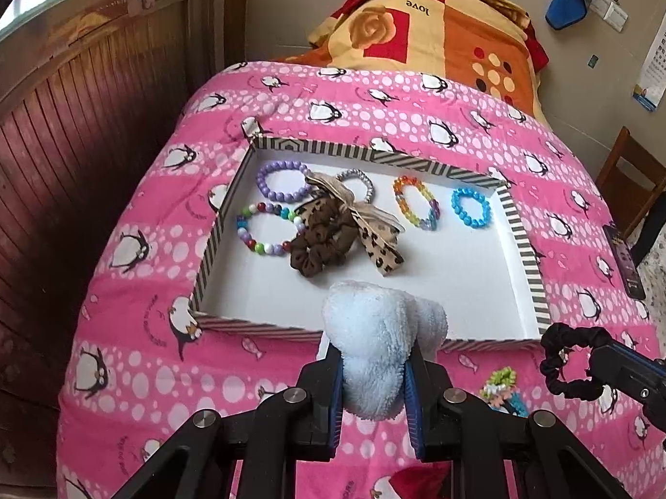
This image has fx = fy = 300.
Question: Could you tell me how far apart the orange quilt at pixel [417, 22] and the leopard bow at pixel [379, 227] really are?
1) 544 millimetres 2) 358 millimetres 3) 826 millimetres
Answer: 1)

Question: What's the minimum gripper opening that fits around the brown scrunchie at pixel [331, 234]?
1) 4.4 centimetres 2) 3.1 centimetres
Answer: 1)

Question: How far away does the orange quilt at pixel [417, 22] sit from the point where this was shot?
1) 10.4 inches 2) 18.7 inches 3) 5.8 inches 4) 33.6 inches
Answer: 2)

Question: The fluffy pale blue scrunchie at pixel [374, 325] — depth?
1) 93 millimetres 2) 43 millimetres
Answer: 1)

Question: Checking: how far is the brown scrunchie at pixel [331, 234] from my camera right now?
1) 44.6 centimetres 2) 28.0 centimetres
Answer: 2)

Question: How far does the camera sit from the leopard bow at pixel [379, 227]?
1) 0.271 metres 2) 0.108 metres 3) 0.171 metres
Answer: 1)

